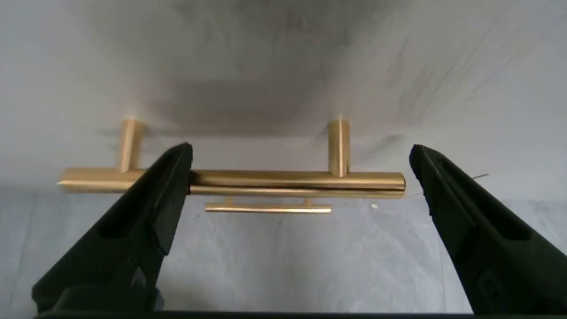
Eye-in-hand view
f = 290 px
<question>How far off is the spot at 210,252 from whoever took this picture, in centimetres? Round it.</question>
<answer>Roughly 50 cm.</answer>
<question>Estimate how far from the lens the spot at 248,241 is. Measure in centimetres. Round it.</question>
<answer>Roughly 50 cm.</answer>
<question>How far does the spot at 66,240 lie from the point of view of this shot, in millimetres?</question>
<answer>Roughly 501 mm.</answer>
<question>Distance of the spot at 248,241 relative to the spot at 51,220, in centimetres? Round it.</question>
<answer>Roughly 35 cm.</answer>
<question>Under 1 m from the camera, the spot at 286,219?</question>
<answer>Yes.</answer>
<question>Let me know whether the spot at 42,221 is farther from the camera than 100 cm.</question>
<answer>No.</answer>
